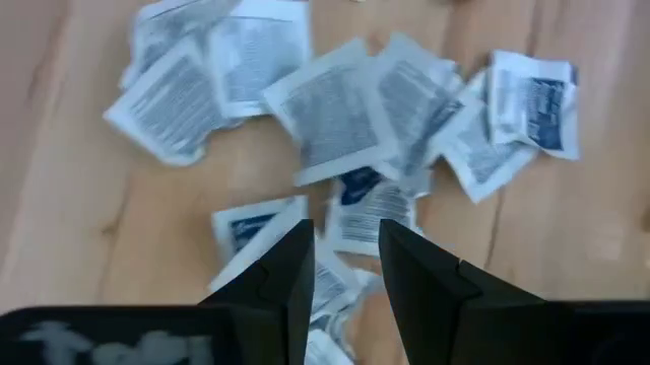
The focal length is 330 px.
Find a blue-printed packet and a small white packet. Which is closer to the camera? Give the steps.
Blue-printed packet: at (533, 84), depth ~ 17.2 cm
Small white packet: at (328, 111), depth ~ 14.8 cm
Compare the depths: 14.8 < 17.2
Closer to the camera: small white packet
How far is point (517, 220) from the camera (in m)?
0.170
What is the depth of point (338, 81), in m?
0.148
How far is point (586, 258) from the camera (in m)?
0.171
